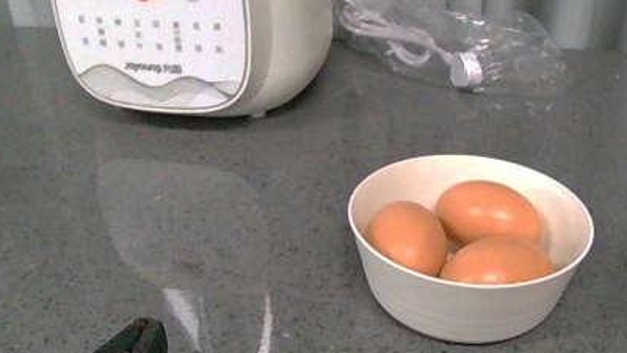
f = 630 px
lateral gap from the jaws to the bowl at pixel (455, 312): Right 1.4 inches
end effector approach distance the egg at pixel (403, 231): 7.0 inches
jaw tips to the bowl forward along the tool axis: 5.4 inches
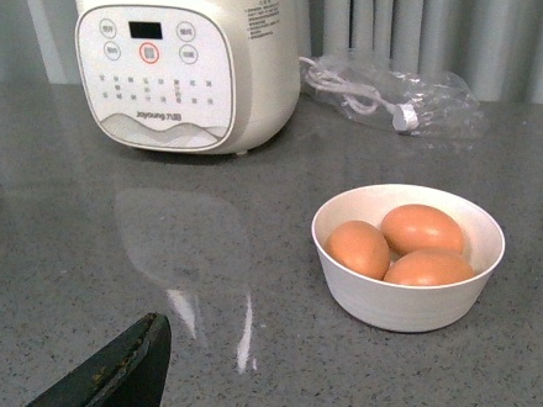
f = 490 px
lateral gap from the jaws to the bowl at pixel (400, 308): Right 1.4 inches
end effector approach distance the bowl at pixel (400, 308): 5.4 inches
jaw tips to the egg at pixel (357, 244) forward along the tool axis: 7.0 inches
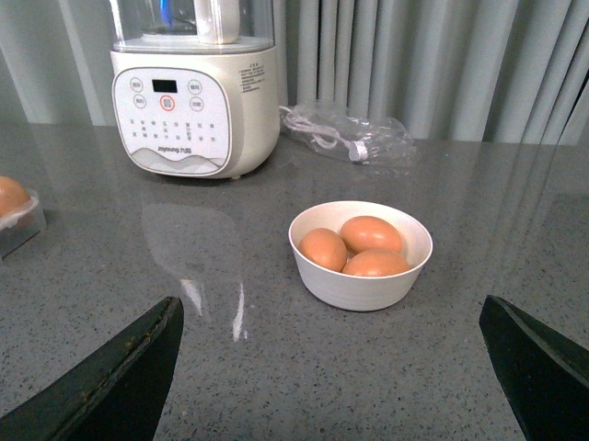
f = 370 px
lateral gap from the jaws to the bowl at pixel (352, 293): Right 1.4 inches
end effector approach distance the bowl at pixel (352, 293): 5.4 inches
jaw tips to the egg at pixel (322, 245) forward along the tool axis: 7.0 inches
